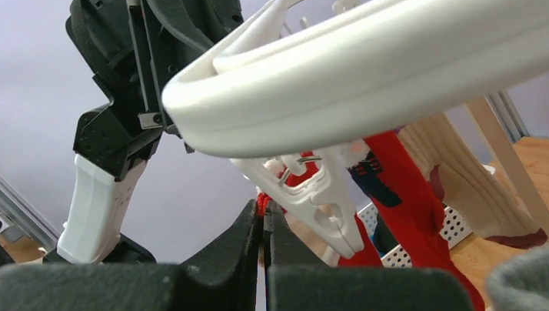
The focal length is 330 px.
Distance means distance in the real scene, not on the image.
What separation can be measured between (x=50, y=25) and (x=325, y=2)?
56.1 centimetres

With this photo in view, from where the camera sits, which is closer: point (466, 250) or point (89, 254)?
point (89, 254)

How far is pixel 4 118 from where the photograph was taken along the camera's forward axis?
66.4 centimetres

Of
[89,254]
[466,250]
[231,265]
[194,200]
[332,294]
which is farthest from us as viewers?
[194,200]

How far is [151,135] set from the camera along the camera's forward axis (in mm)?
339

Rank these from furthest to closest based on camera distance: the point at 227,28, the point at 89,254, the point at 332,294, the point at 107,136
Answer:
the point at 89,254 → the point at 107,136 → the point at 227,28 → the point at 332,294

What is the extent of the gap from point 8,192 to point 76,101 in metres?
0.233

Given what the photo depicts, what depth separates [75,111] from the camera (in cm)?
67.8

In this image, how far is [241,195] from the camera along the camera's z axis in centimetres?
78.1

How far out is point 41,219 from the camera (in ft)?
2.291

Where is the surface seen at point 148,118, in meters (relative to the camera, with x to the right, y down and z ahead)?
(-0.087, -0.026, 0.230)

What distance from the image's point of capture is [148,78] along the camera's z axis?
22.1cm

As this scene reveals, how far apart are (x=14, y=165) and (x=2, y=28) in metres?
0.266

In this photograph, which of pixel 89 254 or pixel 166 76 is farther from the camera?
pixel 89 254

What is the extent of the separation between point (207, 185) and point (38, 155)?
1.154 feet

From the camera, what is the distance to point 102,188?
35.7 centimetres

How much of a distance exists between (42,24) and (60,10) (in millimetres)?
44

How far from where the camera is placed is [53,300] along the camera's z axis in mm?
32

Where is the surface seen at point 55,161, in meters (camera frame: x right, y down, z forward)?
(-0.456, 0.012, 0.689)

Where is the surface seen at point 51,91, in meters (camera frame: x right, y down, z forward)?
(-0.447, -0.127, 0.667)

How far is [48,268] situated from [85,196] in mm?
385

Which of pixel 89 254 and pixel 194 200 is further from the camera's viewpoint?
pixel 194 200

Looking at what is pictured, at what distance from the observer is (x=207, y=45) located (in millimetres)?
179
